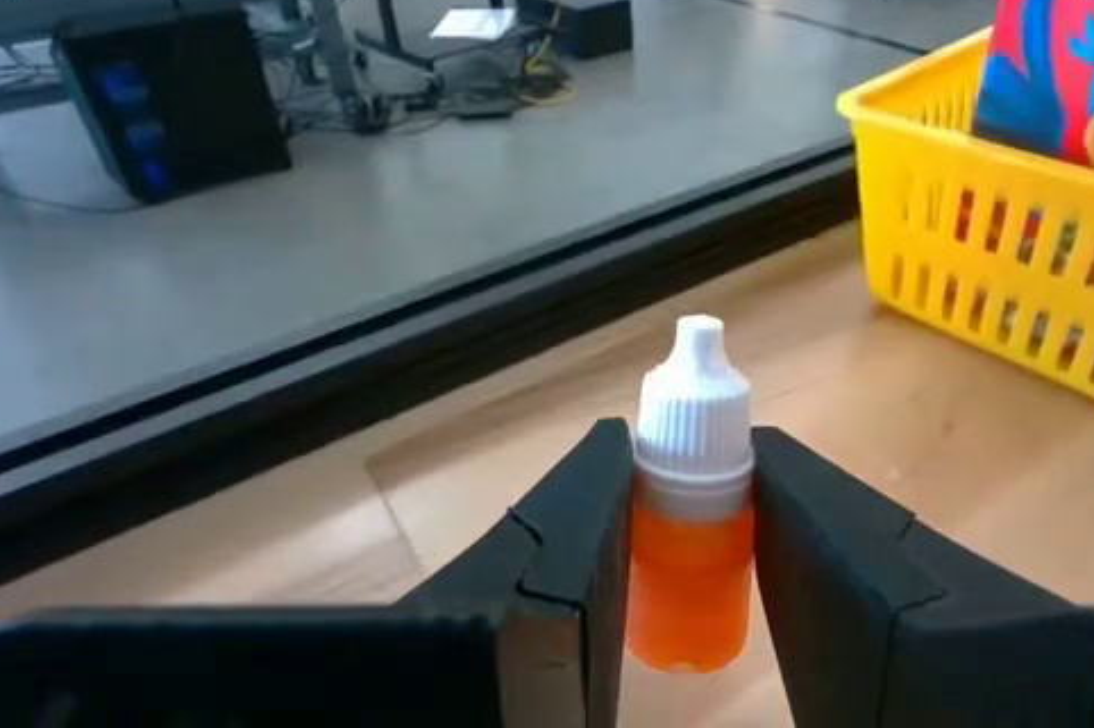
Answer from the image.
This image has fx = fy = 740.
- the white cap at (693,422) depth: 9 centimetres.
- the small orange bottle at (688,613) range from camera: 10 centimetres.
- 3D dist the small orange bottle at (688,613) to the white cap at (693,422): 3 centimetres.
